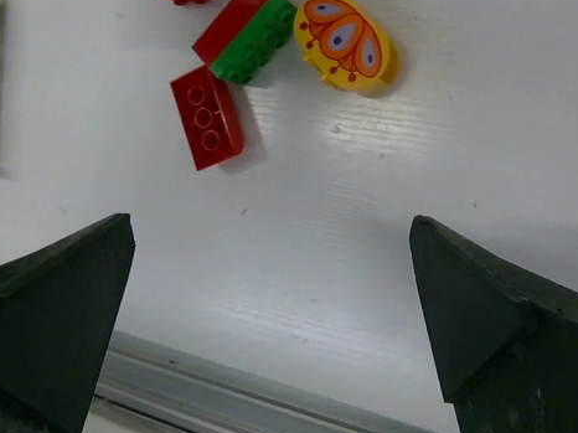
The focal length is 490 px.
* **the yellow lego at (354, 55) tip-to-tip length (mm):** 66
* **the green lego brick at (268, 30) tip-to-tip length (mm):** 61
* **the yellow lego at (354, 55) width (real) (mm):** 40
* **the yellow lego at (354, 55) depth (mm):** 267
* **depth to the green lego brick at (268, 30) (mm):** 292
